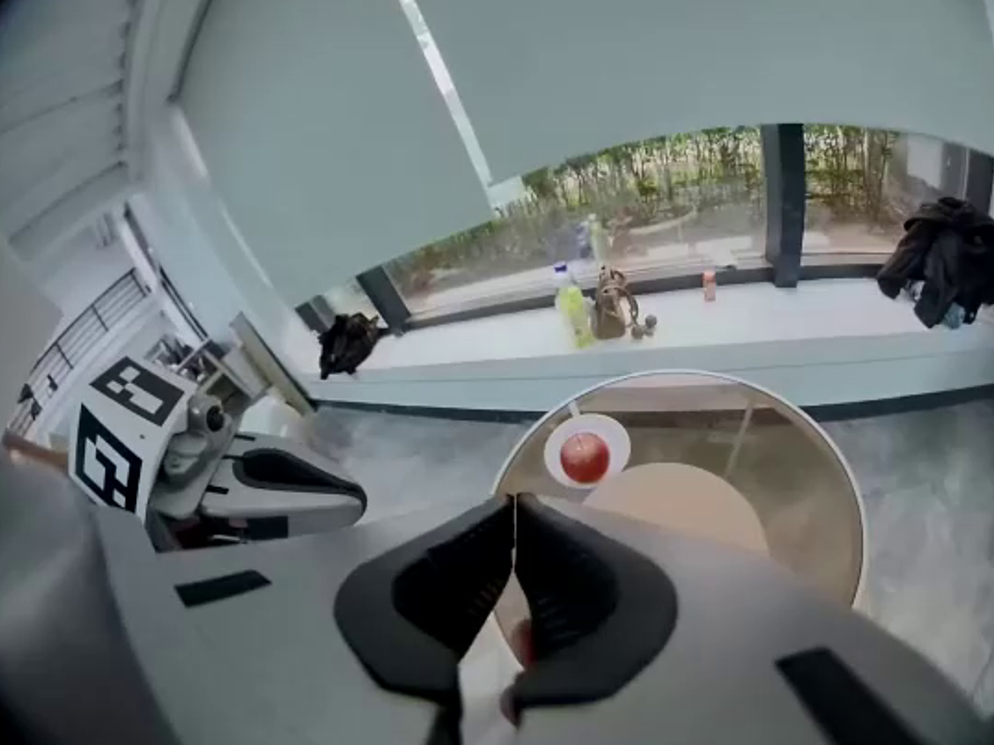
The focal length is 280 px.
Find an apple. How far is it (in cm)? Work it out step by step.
Position in the image: (585, 456)
Endpoints: (561, 458), (609, 458)
Size in pixels = 609 − 561 = 48 px
Actual size ≈ 7.7 cm
Depth = focal length × actual size ÷ size in pixels = 280 × 7.7 ÷ 48 = 44.9 cm
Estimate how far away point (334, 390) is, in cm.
174.2
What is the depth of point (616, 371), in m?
0.819
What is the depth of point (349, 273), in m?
1.212
